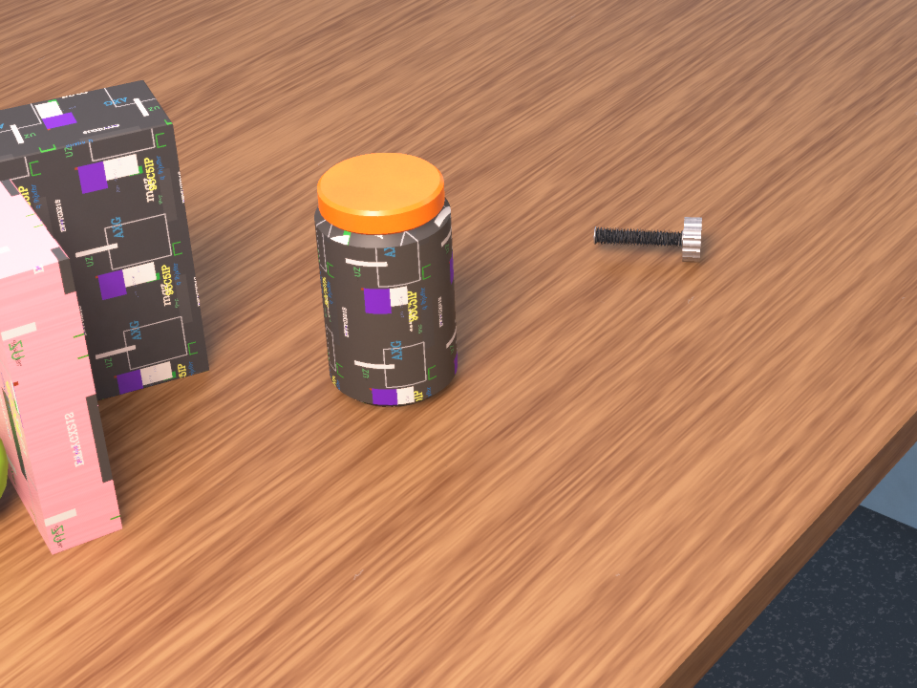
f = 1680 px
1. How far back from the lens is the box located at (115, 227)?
92.6cm
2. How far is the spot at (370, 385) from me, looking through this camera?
95.1cm
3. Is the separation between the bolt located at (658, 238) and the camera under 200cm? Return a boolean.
True
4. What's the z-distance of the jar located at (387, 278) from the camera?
90.8cm
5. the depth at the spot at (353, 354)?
94.3cm
